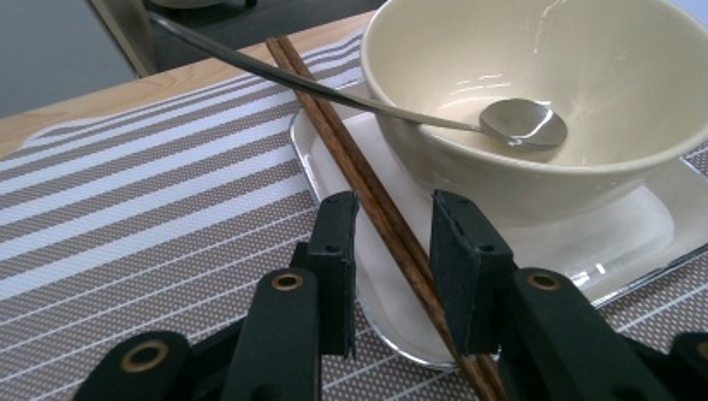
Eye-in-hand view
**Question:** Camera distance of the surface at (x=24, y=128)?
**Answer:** 270 mm.

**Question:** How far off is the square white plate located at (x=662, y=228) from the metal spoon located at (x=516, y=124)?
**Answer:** 74 mm.

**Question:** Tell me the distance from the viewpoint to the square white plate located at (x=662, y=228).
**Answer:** 155 mm.

